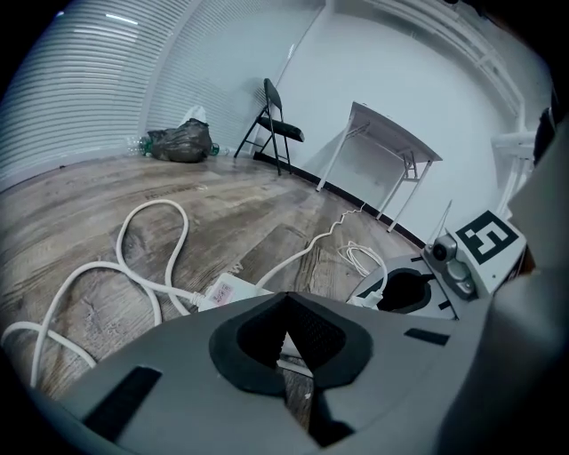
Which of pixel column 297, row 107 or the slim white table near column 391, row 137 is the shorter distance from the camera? slim white table near column 391, row 137
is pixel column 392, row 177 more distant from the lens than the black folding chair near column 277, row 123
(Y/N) Y.
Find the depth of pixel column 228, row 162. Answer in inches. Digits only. 32.0
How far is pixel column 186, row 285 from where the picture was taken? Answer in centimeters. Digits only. 13.6
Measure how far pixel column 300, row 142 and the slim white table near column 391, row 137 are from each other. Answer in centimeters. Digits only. 93.4
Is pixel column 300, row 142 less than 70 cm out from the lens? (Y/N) N.
